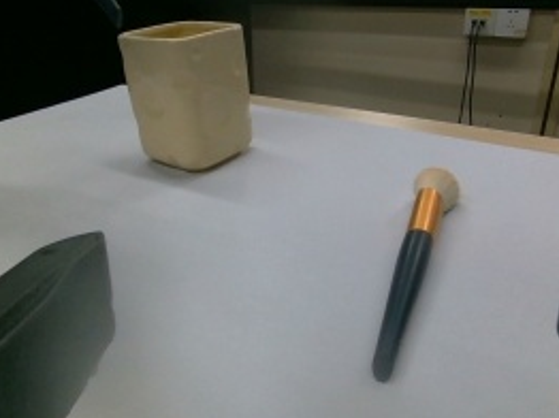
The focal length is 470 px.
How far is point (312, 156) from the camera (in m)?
0.408
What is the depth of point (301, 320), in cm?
22.8
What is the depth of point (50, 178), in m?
0.398
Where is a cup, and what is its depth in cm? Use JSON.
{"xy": [182, 56], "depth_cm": 33.9}
